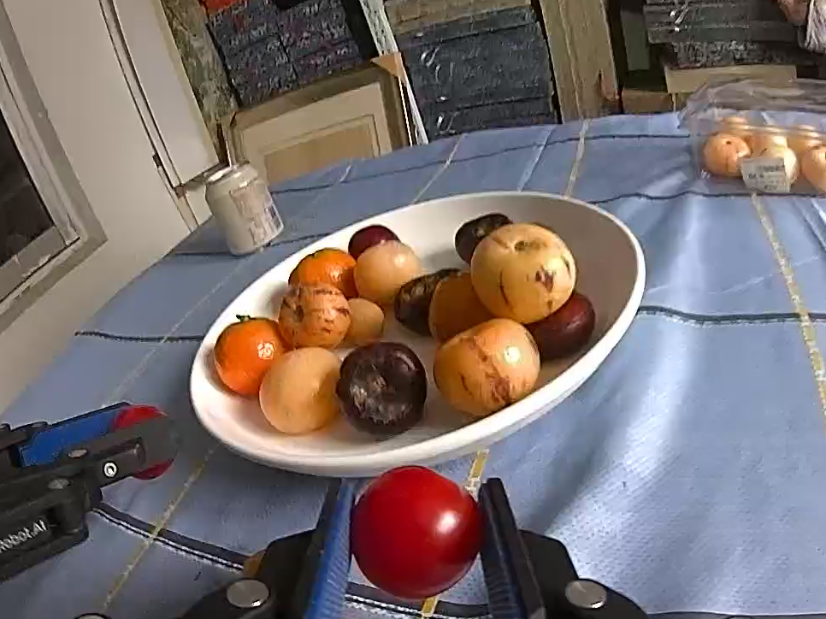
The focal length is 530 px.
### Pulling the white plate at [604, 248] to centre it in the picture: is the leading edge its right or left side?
left

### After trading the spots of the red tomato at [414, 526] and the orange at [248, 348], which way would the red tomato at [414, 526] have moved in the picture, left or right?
left

